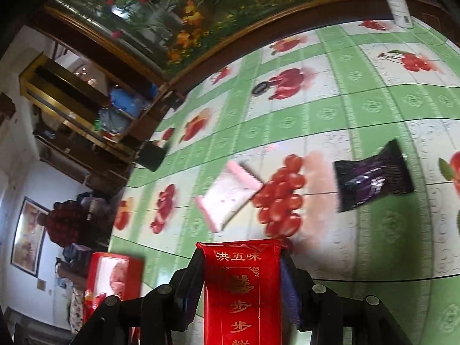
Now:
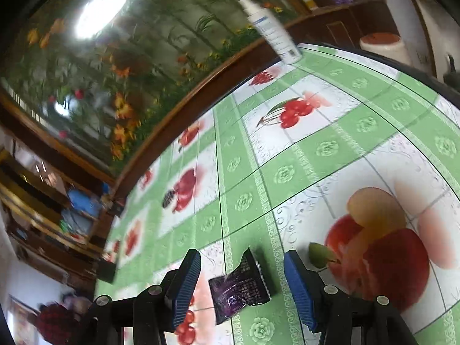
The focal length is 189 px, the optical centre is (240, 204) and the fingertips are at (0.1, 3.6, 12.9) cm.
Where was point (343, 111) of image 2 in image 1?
[454, 84]
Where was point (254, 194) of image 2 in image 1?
[384, 104]
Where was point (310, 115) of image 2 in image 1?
[429, 72]
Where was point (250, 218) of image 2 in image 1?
[381, 120]
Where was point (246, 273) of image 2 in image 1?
[391, 160]
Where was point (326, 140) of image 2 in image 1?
[444, 95]
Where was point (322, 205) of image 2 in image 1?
[446, 136]
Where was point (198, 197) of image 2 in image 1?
[310, 90]
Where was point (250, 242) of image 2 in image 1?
[383, 139]
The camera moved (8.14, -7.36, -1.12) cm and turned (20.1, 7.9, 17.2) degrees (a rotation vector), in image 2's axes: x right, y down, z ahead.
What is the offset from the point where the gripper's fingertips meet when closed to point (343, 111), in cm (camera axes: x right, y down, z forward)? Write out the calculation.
Match in image 1: (454, 84)
Lens distortion: too large to triangulate
Estimated depth ≈ 16.0 cm
Right of the camera ≈ 10.9 cm
Down from the camera ≈ -9.8 cm
From the fingertips = (right, down, depth) - fingertips = (10.9, -9.8, 16.0) - (0.1, 3.6, 12.9) = (10.8, -13.4, 3.1) cm
Between the fingers? no
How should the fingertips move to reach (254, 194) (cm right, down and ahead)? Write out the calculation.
Match in image 1: (384, 104)
Lens distortion: too large to triangulate
Estimated depth ≈ 18.9 cm
Right of the camera = (x - centre x) * depth / focal length = (254 - 240) * 18.9 / 189 = 1.4 cm
Down from the camera = (y - centre y) * depth / focal length = (194 - 204) * 18.9 / 189 = -1.0 cm
From the fingertips = (right, down, depth) - fingertips = (1.4, -1.0, 18.9) - (0.1, 3.6, 12.9) = (1.3, -4.6, 6.0) cm
Between the fingers? no
